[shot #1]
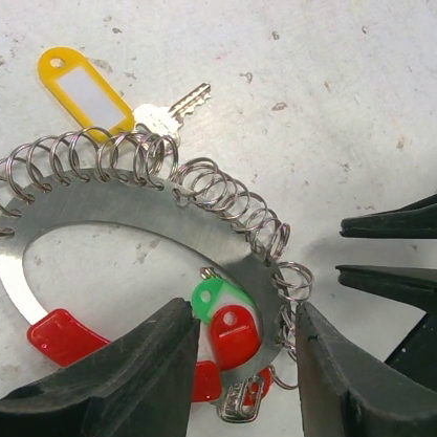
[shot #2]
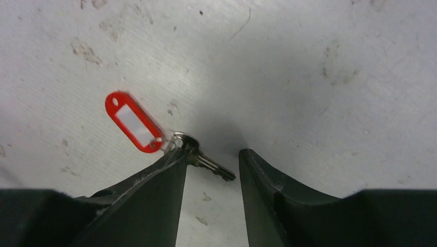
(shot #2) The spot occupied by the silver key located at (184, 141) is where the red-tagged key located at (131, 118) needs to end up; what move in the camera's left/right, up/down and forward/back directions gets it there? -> Right by 3.6 centimetres, down by 1.5 centimetres, forward by 0.1 centimetres
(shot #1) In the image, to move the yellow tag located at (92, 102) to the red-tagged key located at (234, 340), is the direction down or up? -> Down
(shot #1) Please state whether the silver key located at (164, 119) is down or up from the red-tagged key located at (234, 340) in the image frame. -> Up
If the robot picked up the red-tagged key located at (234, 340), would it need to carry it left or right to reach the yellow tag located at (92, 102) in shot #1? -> Left
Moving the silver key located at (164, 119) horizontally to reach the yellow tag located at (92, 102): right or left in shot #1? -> Left
